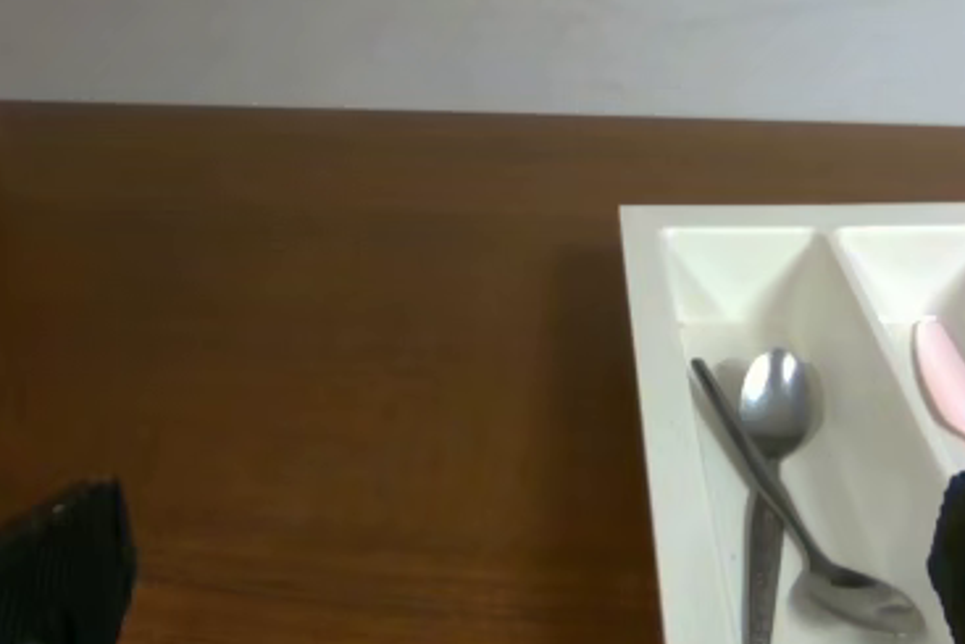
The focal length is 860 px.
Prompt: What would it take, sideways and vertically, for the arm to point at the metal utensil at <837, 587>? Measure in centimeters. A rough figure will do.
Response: 10 centimetres to the right and 16 centimetres down.

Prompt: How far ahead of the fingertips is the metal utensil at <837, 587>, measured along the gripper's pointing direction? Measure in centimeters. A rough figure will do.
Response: 13 centimetres.

